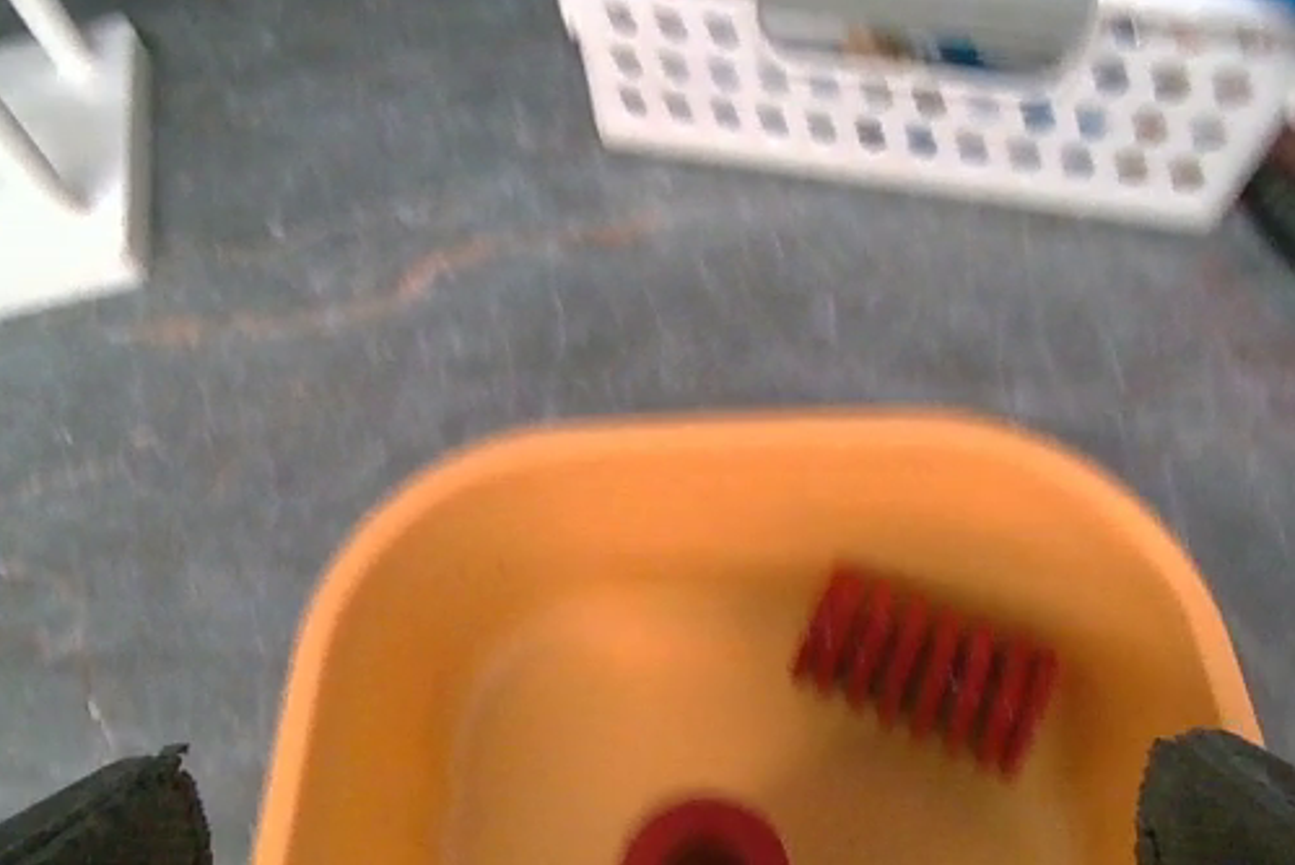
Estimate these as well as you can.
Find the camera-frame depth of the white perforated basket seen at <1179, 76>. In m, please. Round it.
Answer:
0.25 m
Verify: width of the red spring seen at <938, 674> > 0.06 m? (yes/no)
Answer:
No
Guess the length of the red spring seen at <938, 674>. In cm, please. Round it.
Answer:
5 cm
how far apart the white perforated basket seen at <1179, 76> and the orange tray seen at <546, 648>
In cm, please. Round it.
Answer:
21 cm
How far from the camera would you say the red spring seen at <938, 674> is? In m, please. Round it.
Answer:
0.21 m
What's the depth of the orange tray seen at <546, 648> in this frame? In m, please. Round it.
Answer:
0.24 m
